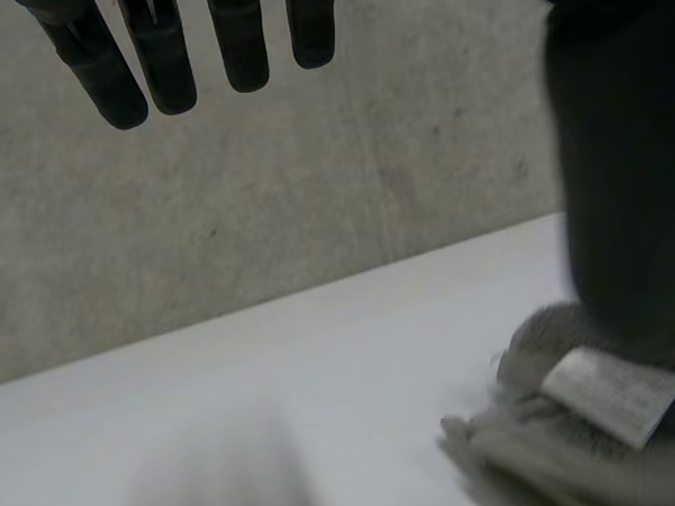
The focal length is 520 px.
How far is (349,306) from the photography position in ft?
1.78

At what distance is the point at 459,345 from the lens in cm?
39.2

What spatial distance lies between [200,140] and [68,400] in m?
0.31

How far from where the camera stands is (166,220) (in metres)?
0.59

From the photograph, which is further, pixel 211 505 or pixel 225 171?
pixel 225 171

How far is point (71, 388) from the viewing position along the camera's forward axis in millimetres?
496

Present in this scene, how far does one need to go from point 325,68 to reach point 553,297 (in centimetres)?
37.0

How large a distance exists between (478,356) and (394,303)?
0.15 metres

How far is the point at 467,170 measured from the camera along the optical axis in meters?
0.69

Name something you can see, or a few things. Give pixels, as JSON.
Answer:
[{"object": "white label", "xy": [611, 394]}]

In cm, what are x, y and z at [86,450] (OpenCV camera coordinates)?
(-18.1, 14.3, 36.7)

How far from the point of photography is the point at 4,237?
1.787 feet

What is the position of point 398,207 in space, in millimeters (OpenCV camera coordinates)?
(78, -59, 666)

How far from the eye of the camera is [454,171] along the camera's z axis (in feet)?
2.23

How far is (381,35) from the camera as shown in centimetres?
62.7

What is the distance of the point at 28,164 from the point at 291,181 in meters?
0.29

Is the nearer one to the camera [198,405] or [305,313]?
[198,405]
